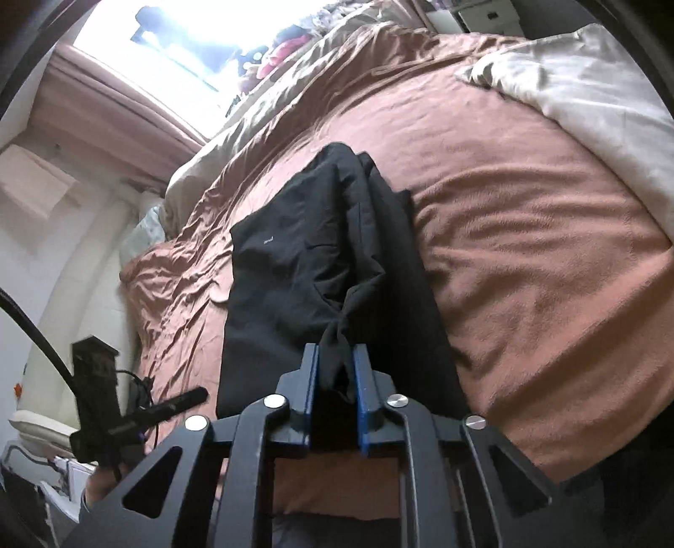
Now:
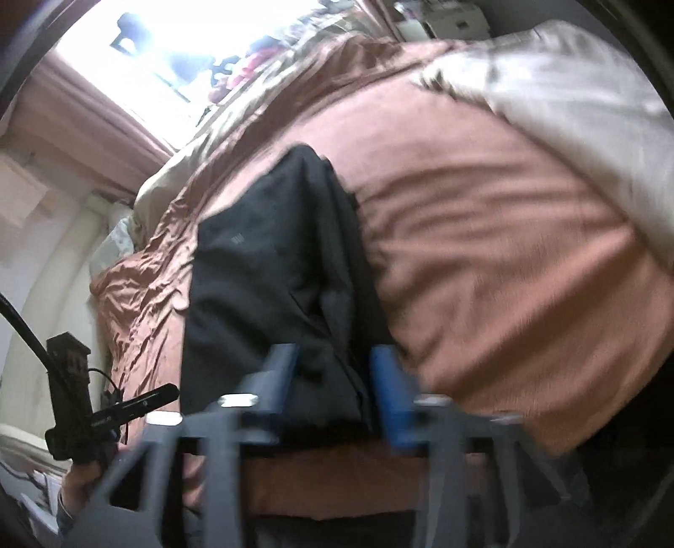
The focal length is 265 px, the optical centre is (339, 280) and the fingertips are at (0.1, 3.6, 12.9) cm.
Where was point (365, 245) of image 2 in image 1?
[423, 249]
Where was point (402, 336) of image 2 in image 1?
[464, 346]
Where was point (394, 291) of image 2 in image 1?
[457, 299]
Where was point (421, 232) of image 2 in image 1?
[481, 239]
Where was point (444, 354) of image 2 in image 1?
[505, 366]
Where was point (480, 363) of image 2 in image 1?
[538, 375]
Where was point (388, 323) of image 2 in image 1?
[448, 331]
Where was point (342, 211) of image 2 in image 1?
[383, 213]
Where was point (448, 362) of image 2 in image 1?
[509, 373]
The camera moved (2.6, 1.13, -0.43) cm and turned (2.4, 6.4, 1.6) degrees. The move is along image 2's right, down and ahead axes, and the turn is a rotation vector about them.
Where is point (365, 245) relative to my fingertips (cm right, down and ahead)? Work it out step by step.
Same point in image 1: (423, 249)
Lens distortion: too large to triangulate
Depth by eye ≈ 23.7 cm
Right of the camera = (x - centre x) · depth / focal length = (365 - 339) · 23.7 / 265 = 2.3 cm
Down from the camera = (y - centre y) · depth / focal length = (245 - 280) · 23.7 / 265 = -3.1 cm
Offset = (right, down, depth) - fingertips = (2.3, -3.1, 23.7) - (0.1, 3.6, 12.9) = (2.2, -6.7, 10.8) cm
Is that point where the fingertips would close? no
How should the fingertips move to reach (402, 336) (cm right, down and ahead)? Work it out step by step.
Same point in image 1: (464, 346)
Lens distortion: too large to triangulate
Depth by eye ≈ 17.3 cm
Right of the camera ≈ 4.3 cm
Down from the camera ≈ 3.8 cm
Offset = (right, down, depth) - fingertips = (4.3, 3.8, 17.3) - (0.1, 3.6, 12.9) = (4.2, 0.2, 4.4) cm
Is that point where the fingertips would close? no
